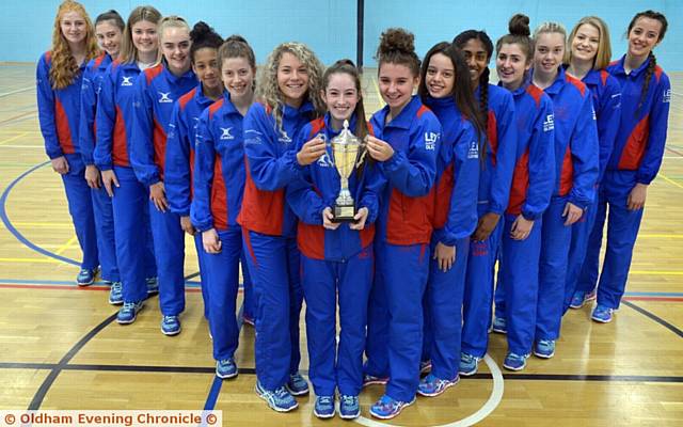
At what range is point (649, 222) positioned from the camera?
5.93 m

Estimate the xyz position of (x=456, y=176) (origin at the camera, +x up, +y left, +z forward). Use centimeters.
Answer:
(17, -53, 271)

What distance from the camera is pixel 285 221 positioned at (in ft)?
8.96

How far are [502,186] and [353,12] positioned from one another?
1597 centimetres

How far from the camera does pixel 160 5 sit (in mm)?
17375

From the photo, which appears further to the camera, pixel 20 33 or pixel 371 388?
pixel 20 33

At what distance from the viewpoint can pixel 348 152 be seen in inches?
91.9

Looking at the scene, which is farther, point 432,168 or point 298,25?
point 298,25

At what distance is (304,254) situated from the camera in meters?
2.70

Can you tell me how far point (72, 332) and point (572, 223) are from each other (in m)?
3.10

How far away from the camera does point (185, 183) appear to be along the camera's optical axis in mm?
3164

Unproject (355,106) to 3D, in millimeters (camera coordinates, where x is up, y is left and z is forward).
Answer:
(466, -63, 2543)

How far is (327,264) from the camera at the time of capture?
2686 mm

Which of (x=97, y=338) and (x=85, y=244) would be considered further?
(x=85, y=244)

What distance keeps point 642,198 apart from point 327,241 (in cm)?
226

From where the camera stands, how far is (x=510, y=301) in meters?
3.28

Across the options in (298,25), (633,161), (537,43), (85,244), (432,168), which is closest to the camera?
(432,168)

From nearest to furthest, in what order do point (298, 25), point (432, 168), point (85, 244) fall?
point (432, 168) < point (85, 244) < point (298, 25)

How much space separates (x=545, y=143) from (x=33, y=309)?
343cm

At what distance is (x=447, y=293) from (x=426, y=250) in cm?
30

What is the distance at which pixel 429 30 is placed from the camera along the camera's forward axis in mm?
17672

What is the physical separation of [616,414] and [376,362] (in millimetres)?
1226

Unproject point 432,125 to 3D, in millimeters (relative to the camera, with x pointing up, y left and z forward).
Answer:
(391, -405, 2598)
